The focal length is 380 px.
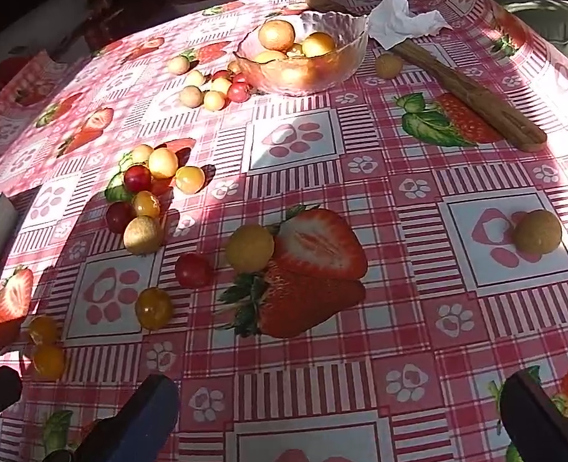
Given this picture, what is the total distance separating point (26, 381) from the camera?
0.202m

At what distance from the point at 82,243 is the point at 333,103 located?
0.232 meters

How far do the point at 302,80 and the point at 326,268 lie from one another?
176 millimetres

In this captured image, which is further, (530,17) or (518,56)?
(530,17)

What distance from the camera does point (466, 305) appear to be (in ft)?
0.557

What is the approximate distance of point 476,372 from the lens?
0.147 metres

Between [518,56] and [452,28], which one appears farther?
[452,28]

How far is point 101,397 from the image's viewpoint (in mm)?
183

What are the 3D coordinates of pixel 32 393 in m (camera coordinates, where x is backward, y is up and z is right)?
(-0.195, -0.098, -0.169)

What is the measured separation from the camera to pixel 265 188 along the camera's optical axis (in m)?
0.258

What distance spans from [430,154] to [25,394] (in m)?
0.320

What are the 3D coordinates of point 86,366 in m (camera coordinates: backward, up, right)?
(-0.198, -0.077, -0.121)

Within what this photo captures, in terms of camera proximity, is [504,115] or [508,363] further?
[504,115]

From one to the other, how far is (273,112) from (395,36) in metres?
0.168

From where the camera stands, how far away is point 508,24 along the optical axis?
0.974 ft

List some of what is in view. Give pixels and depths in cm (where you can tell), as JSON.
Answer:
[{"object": "crumpled white tissue", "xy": [407, 20], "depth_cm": 34.4}, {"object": "long wooden board", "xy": [466, 92], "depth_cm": 27.3}, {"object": "glass bowl", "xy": [302, 52]}, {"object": "lone yellow fruit", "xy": [536, 231], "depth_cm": 16.8}]

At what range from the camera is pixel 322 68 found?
0.295 m

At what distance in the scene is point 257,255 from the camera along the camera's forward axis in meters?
0.203
